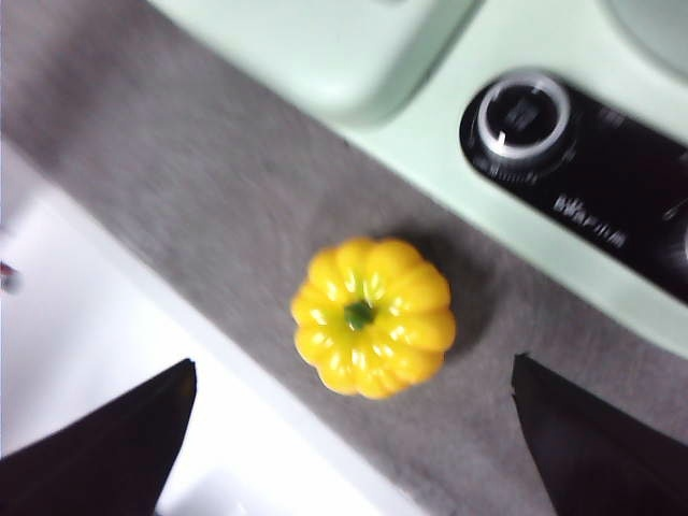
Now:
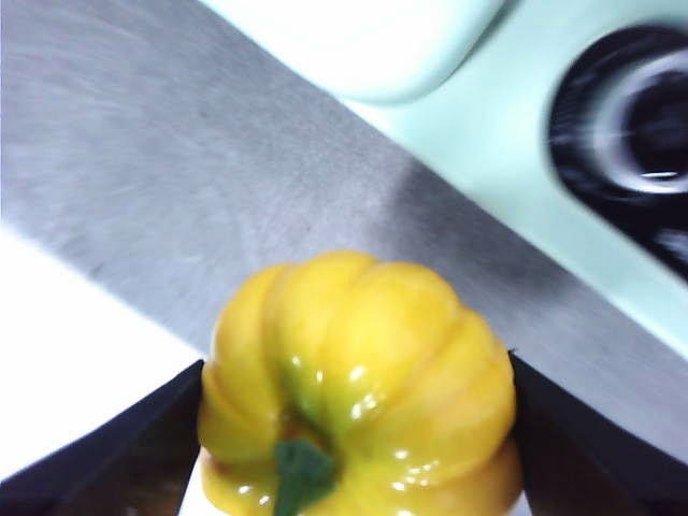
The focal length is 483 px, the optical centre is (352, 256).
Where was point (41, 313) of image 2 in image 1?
[137, 313]
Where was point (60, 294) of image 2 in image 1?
[153, 297]
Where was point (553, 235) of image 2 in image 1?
[472, 201]
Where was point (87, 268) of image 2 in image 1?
[175, 277]
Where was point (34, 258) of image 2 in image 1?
[142, 271]
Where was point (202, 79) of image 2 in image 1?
[269, 145]
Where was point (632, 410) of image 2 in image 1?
hidden
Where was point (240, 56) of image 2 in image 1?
[294, 130]
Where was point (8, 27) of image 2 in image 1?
[158, 120]
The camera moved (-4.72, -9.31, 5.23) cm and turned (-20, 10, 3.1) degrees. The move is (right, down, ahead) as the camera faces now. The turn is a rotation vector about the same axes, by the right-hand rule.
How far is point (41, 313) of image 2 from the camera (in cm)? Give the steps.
Same point in image 1: (137, 313)
Lens distortion: small
Without the rotation = (137, 313) rotated by (20, -10, -3.1) degrees = (20, 155)
Disparity in y = 155 - 313 = -158 px
Pixels from centre = 155 - 256 = -101 px
Depth = (focal length * move down - pixels from centre * move ahead) / disparity = (483 * (-9.31) - (-101) * 5.23) / (-158) = (-4496.73 - (-528.23)) / (-158) = -3968.5 / (-158) = 25.1 cm
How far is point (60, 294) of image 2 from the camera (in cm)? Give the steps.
Same point in image 1: (153, 297)
Lens distortion: small
Without the rotation = (153, 297) rotated by (20, -10, -3.1) degrees = (35, 135)
Disparity in y = 135 - 294 = -159 px
Pixels from centre = 135 - 256 = -121 px
Depth = (focal length * move down - pixels from centre * move ahead) / disparity = (483 * (-9.31) - (-121) * 5.23) / (-159) = (-4496.73 - (-632.83)) / (-159) = -3863.9 / (-159) = 24.3 cm
